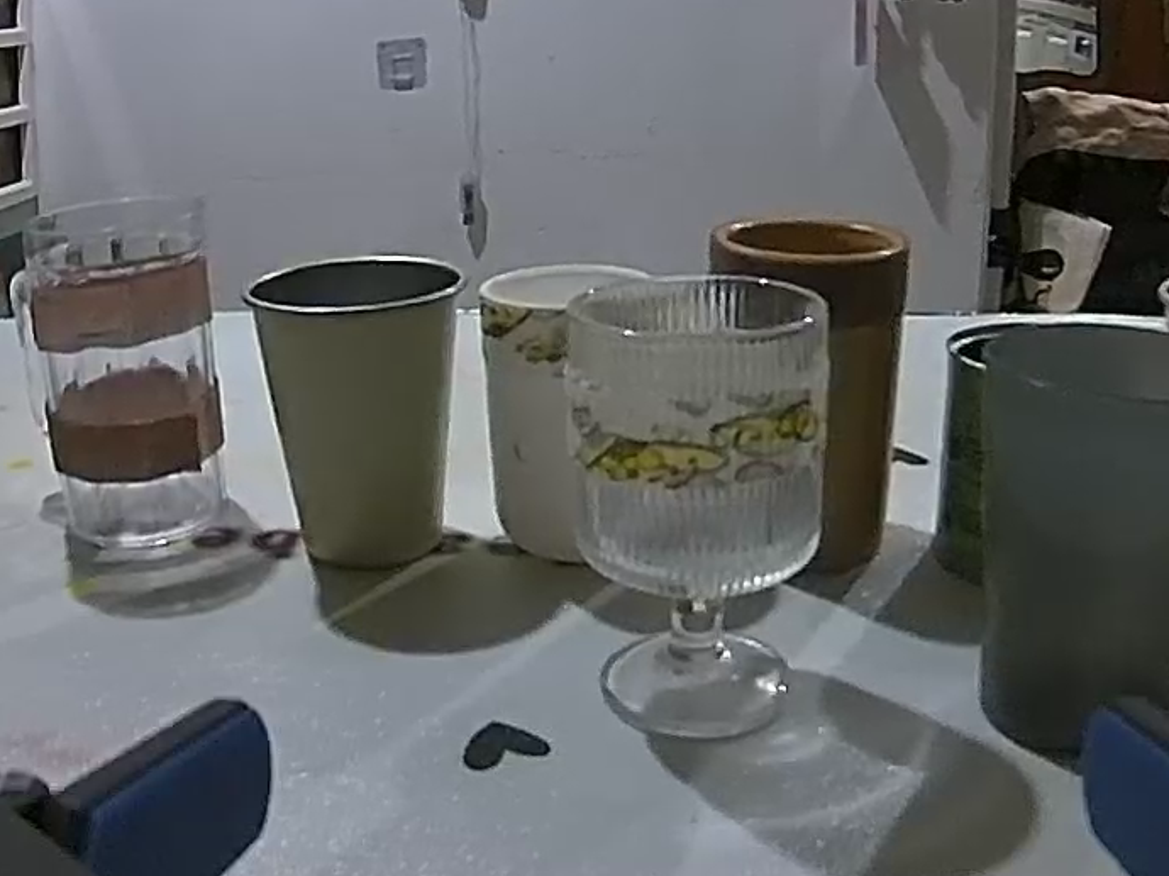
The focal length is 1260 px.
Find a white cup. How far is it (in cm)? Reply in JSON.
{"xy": [524, 304], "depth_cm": 43.5}
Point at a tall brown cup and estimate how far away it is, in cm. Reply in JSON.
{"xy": [853, 266], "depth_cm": 41.4}
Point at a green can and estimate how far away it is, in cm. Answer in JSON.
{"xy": [947, 541], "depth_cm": 45.0}
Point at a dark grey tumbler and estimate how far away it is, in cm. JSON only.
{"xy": [1107, 426], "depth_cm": 29.9}
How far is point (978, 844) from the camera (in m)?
0.298
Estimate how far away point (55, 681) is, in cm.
36.0
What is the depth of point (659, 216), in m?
1.358
